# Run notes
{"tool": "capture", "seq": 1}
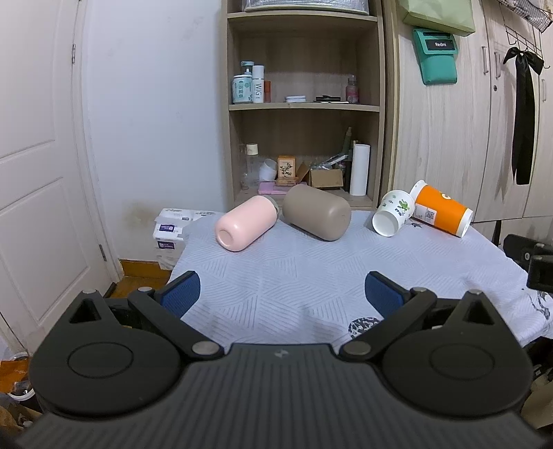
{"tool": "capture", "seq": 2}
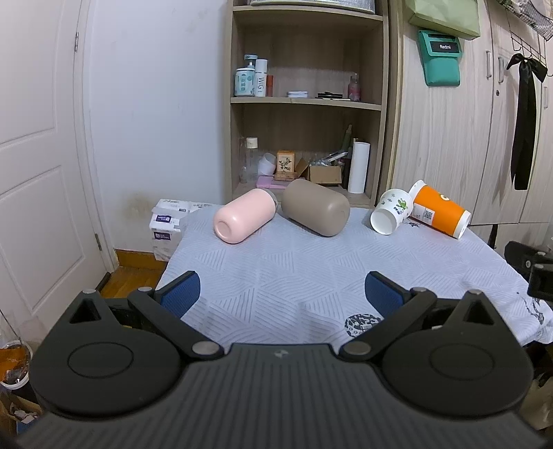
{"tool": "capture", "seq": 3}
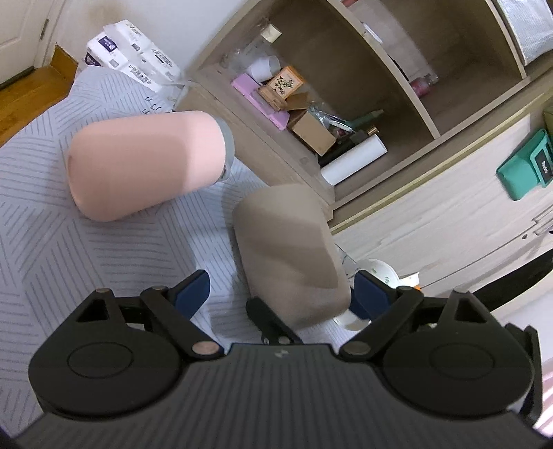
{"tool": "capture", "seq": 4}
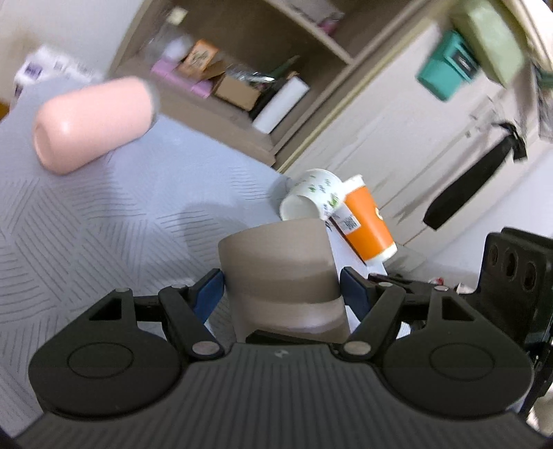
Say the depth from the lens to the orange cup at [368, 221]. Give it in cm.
Around 37.7 cm.

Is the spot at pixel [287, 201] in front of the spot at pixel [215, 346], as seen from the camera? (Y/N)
N.

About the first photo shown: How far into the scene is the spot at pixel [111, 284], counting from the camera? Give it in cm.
Around 125.8 cm.

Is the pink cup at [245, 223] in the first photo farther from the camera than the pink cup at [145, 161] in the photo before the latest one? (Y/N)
Y.

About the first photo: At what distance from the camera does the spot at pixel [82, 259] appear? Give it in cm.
Around 102.7 cm.

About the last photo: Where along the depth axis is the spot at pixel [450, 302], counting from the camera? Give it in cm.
Around 7.8 cm.

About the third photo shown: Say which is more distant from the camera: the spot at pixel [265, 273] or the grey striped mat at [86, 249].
The spot at pixel [265, 273].

